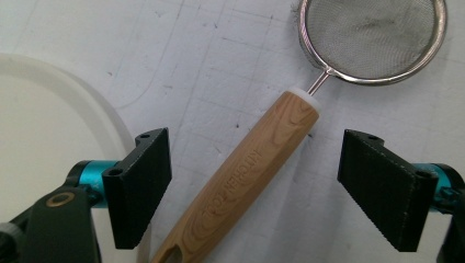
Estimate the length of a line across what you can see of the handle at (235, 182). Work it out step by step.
Physical size ≈ 2.2 cm
Opposite edges: (218, 168), (255, 198)
Size in pixels = √((255 - 218)² + (198 - 168)²) = 48 px
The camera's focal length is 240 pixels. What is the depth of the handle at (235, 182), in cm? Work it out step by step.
Distance from the camera = focal length × physical size / size in pixels = 240 × 2.2 / 48 = 11.0 cm
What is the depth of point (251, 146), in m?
0.110
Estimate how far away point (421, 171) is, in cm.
6.1
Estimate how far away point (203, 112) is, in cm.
13.5
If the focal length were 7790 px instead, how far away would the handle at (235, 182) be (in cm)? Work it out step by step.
Distance from the camera = focal length × physical size / size in pixels = 7790 × 2.2 / 48 = 357.0 cm
